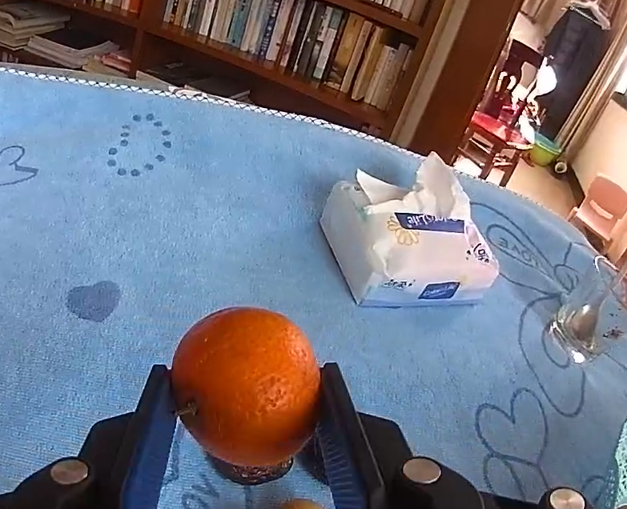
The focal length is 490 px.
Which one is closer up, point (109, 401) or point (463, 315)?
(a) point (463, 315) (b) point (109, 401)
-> (b) point (109, 401)
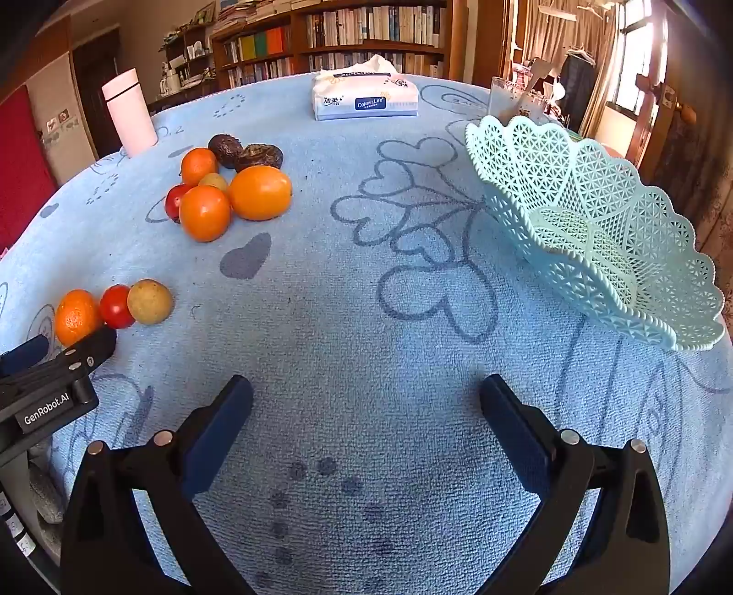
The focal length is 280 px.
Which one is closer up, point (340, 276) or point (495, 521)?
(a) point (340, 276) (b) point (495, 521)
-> (b) point (495, 521)
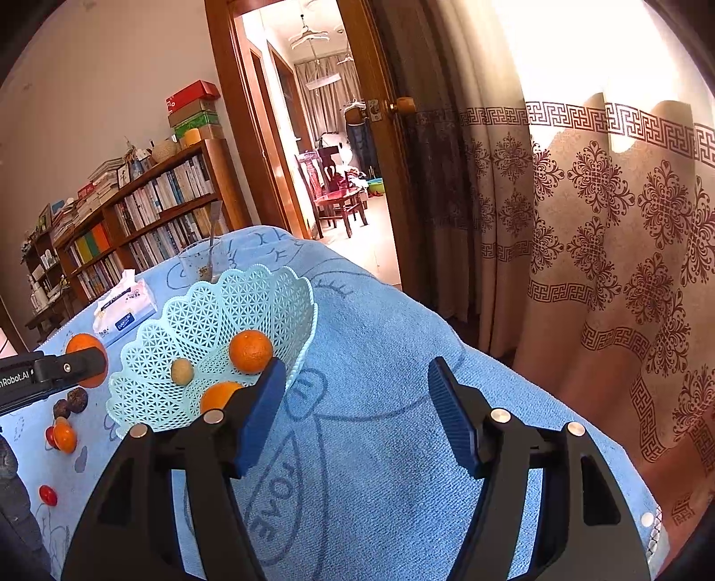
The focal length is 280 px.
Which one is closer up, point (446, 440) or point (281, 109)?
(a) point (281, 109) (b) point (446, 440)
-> (b) point (446, 440)
